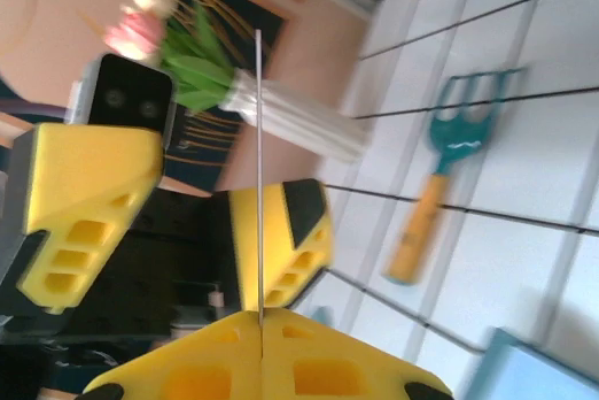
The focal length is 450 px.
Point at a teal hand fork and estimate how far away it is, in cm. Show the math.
Pixel: (457, 137)
Opposite edges: (393, 279), (483, 72)
Apparent size = sqrt((483 - 393)**2 + (279 - 72)**2) = 226 px
True size ~ 20.8 cm
Depth = focal length * true size / apparent size = 450 * 20.8 / 226 = 41.4 cm
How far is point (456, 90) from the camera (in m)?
0.440
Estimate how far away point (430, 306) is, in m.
0.375
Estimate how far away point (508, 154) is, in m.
0.359
